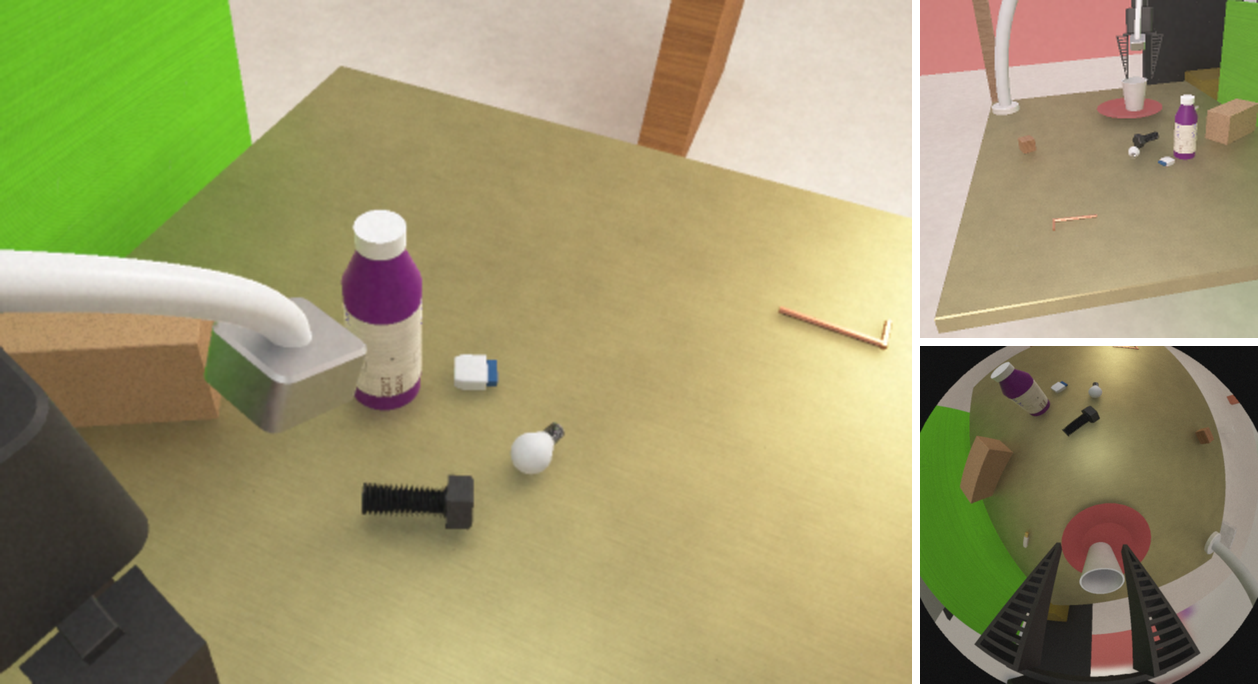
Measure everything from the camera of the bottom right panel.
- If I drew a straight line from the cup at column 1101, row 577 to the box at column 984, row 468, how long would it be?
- Around 32.0 cm.
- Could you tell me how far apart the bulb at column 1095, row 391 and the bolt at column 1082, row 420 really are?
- It's about 7.2 cm.
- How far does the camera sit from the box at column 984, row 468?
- 14.1 cm.
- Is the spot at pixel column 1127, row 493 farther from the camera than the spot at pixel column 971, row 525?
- No.
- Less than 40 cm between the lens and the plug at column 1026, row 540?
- Yes.
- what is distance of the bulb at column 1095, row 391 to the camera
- Close to 12.5 cm.
